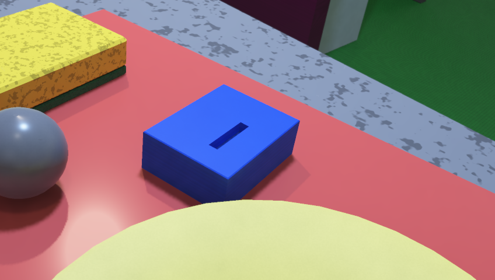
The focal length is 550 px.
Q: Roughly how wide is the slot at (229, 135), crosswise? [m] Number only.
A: 0.006
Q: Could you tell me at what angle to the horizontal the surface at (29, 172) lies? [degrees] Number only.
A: 77
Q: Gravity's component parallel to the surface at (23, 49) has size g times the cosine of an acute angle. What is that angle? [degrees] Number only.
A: 90
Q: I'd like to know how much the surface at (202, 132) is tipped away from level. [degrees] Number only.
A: 0
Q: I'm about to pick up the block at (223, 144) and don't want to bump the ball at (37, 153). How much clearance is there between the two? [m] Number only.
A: 0.038
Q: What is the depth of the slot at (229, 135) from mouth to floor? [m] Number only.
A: 0.006
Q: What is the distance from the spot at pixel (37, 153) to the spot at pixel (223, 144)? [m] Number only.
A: 0.090
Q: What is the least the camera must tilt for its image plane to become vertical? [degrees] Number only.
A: 35
